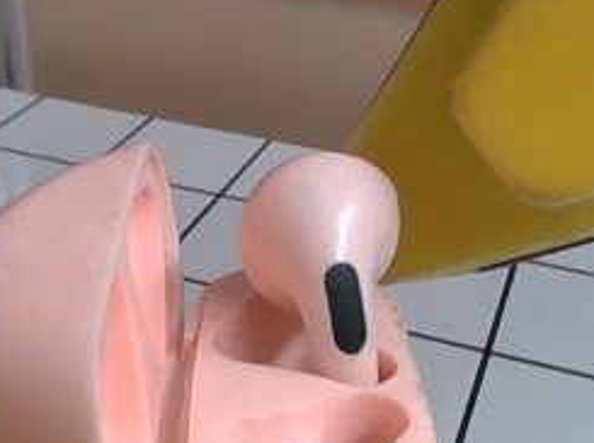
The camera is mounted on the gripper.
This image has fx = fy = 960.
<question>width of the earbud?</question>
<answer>About 0.014 metres</answer>
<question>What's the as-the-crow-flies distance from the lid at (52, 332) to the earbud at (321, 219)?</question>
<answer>About 0.028 metres</answer>
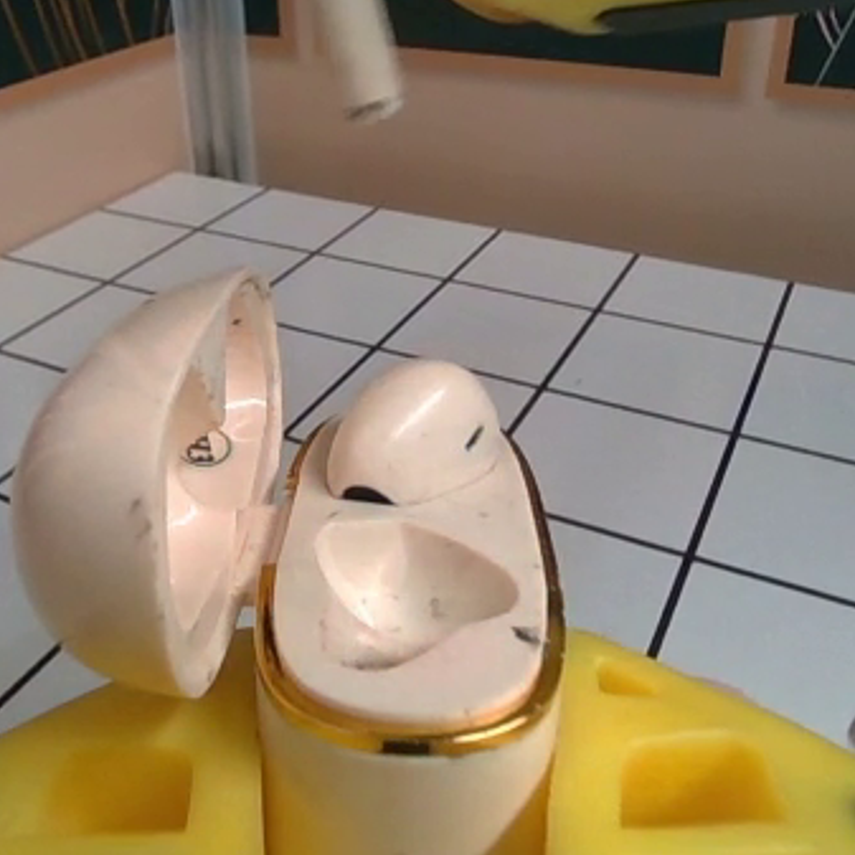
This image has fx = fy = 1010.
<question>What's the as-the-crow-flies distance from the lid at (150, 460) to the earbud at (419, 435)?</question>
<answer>About 0.031 metres</answer>
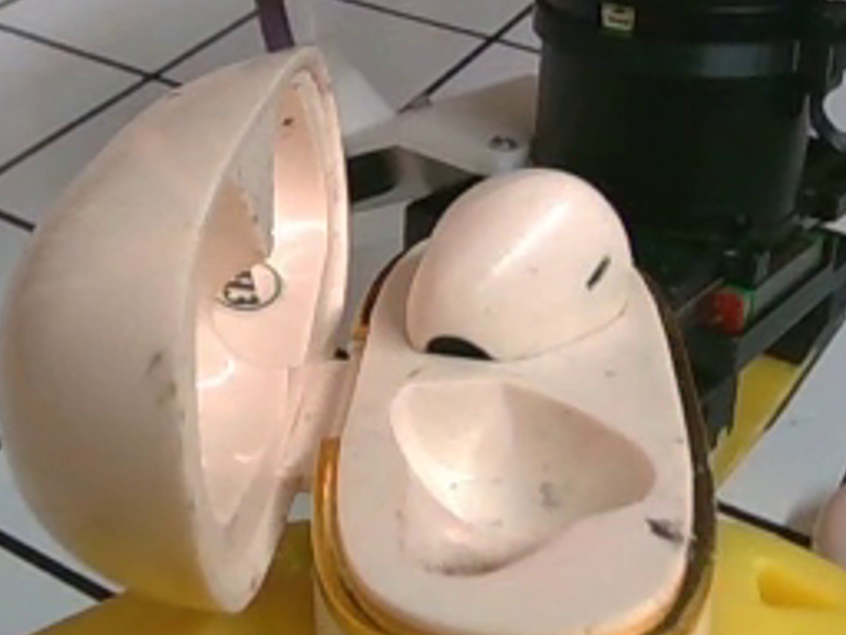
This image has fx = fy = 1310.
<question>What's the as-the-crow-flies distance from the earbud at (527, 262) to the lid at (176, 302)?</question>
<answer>About 0.031 metres</answer>
